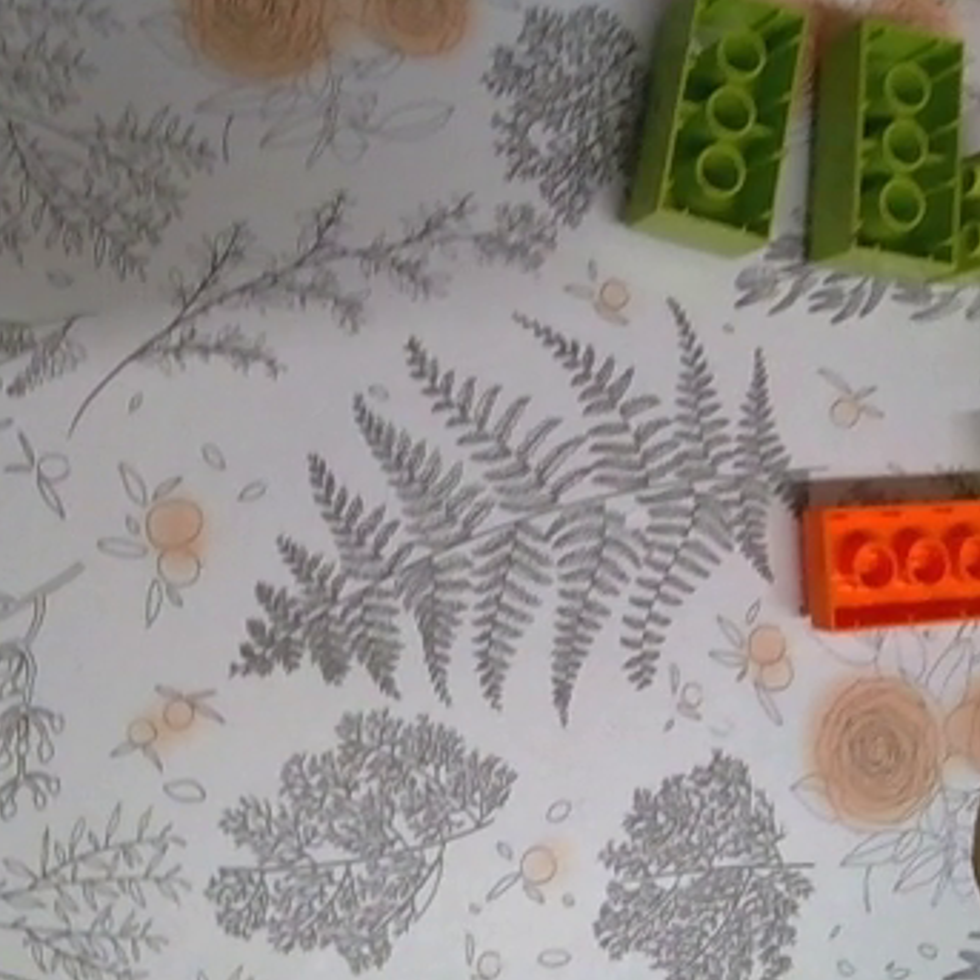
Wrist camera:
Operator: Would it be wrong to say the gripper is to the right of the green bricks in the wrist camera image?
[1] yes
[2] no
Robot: [1]
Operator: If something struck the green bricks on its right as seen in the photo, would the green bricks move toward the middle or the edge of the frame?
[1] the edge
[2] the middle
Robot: [2]
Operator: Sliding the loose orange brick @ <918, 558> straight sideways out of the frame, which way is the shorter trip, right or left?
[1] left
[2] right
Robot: [2]
